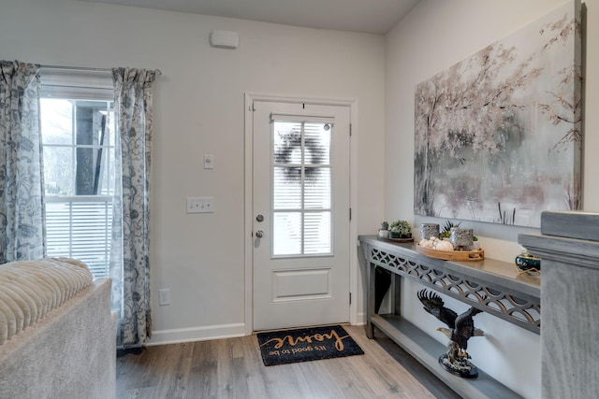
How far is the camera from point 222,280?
8.61 feet

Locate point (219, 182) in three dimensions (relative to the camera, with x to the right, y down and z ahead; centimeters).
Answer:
(-68, -14, 261)

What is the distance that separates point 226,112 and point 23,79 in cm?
142

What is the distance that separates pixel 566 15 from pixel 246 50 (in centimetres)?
212

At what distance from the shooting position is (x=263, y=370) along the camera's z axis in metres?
2.13

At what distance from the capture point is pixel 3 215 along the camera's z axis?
2168 millimetres

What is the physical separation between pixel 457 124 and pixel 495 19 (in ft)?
2.00

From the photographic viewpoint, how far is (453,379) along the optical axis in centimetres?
175

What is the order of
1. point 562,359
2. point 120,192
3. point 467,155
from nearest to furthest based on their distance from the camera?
point 562,359 < point 467,155 < point 120,192

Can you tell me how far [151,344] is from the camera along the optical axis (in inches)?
97.3

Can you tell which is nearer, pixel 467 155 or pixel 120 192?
pixel 467 155

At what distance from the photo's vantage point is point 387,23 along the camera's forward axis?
2.72 m

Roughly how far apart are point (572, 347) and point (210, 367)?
223 centimetres

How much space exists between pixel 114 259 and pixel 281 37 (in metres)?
2.29

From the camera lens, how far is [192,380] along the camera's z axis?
6.60 ft

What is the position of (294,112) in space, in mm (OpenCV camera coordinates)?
(-46, -771, 2729)

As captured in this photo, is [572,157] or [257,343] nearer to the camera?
[572,157]

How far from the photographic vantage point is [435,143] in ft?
7.20

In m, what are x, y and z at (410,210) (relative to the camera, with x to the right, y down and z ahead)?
(0.92, 0.09, 2.55)

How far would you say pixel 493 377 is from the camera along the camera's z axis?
5.89 feet

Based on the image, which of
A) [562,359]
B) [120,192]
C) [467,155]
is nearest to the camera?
[562,359]

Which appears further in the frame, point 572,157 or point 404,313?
point 404,313

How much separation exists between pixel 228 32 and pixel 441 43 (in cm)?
167
